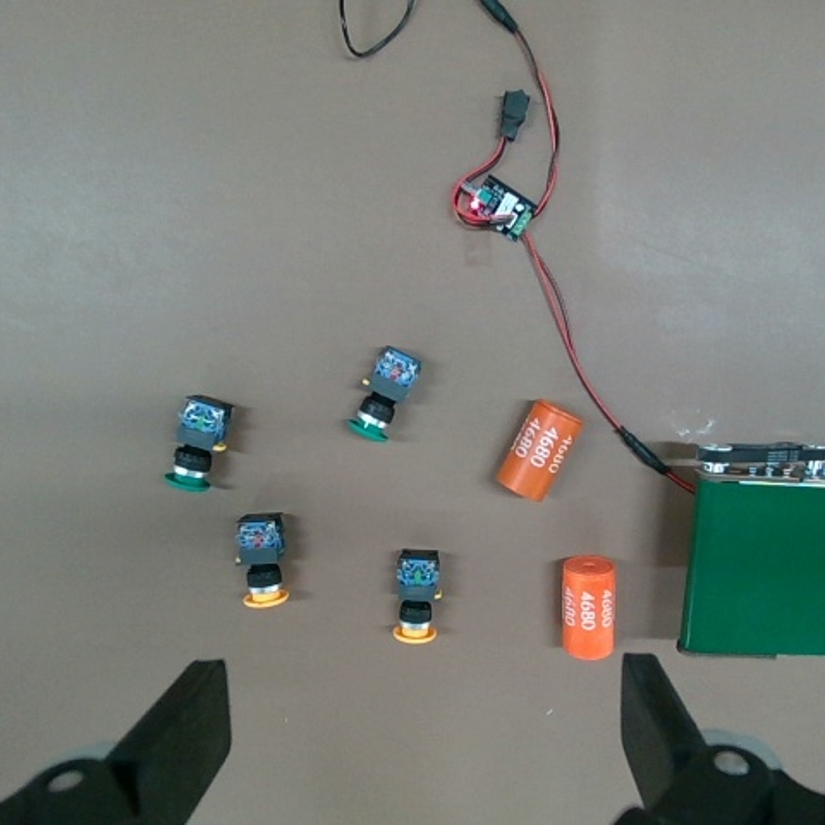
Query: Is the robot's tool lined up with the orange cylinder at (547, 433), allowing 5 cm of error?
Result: no
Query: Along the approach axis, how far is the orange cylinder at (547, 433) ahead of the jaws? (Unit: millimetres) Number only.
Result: 393
